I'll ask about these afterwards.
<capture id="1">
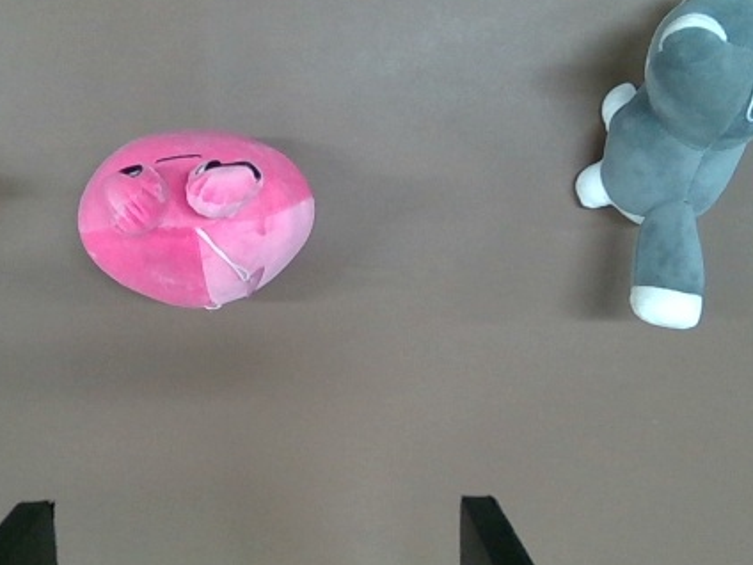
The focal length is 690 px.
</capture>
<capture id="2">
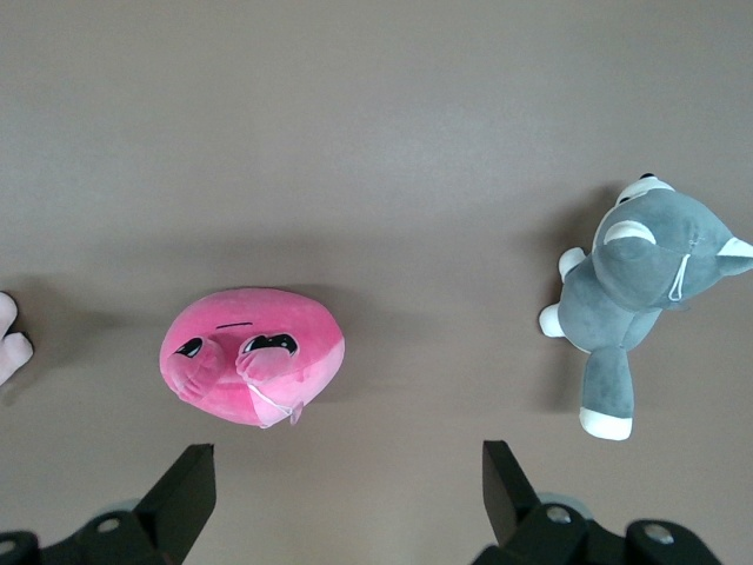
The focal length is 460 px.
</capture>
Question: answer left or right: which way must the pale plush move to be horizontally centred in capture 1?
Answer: Left

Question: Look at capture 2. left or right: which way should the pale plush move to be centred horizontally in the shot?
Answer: Left

